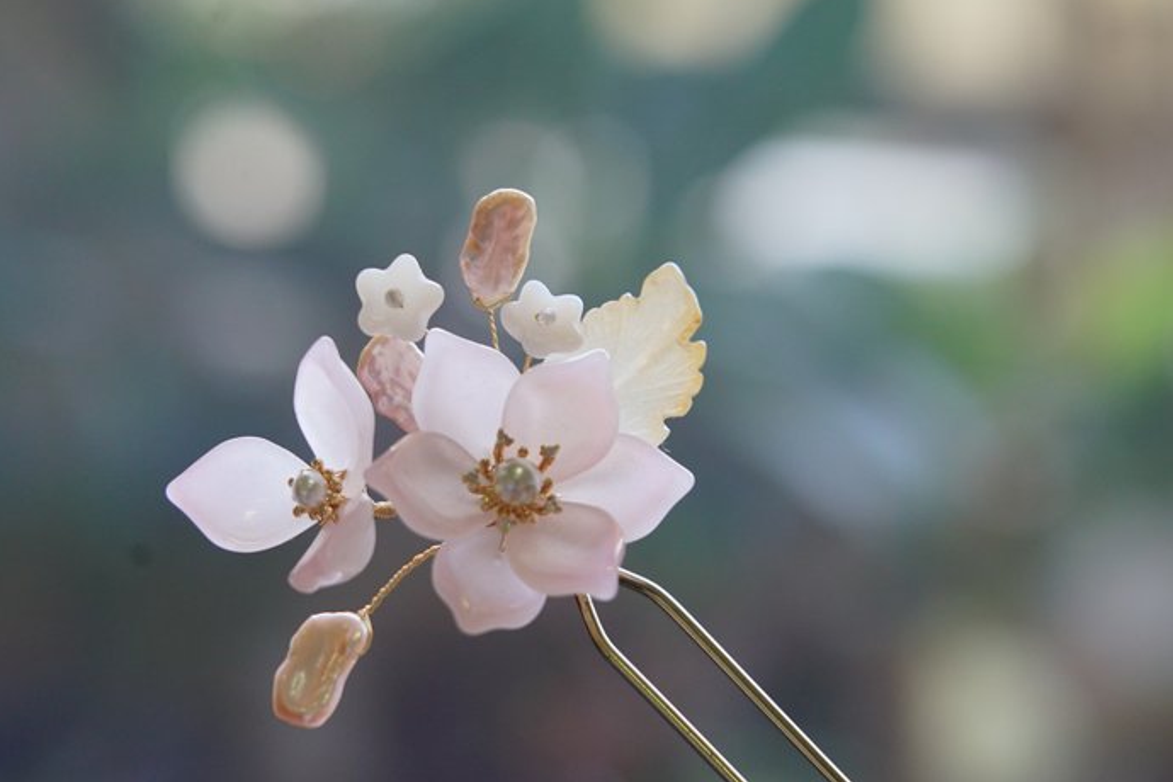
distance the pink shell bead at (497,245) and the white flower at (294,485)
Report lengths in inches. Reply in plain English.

From the pink shell bead at (497,245) to the white flower at (294,485) it is 1.5 inches.

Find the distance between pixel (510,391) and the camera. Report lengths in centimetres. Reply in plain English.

From the lens, pixel (510,391) is about 26.5 centimetres away.

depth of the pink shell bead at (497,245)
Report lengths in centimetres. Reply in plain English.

From the lens, the pink shell bead at (497,245) is about 27.6 centimetres away.

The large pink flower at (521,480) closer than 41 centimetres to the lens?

yep

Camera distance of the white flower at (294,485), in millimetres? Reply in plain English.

In this image, the depth of the white flower at (294,485) is roughly 268 millimetres.

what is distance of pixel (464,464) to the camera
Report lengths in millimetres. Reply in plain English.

Measured from the camera, pixel (464,464) is 267 millimetres away.

